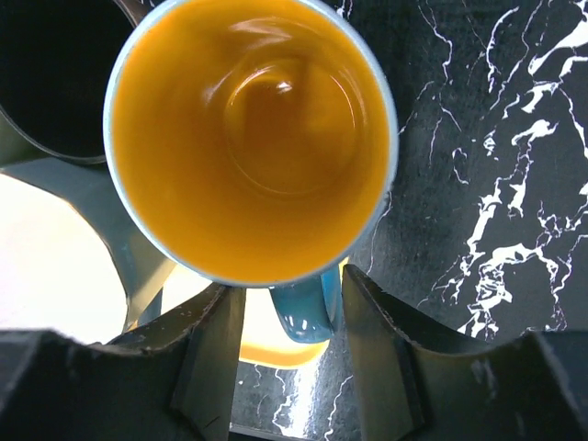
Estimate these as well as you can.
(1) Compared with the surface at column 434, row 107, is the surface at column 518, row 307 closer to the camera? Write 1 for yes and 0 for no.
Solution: 0
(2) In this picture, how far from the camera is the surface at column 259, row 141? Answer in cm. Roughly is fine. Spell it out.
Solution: Twenty centimetres
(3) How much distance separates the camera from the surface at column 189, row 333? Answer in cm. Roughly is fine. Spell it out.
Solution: Eight centimetres
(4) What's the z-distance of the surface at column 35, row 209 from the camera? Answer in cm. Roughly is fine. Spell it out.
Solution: Thirteen centimetres
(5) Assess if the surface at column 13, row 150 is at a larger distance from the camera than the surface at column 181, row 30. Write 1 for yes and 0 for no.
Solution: 1
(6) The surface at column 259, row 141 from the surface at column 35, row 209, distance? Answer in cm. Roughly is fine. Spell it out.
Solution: Eleven centimetres
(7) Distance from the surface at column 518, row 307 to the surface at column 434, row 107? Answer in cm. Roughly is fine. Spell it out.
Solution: Fifteen centimetres
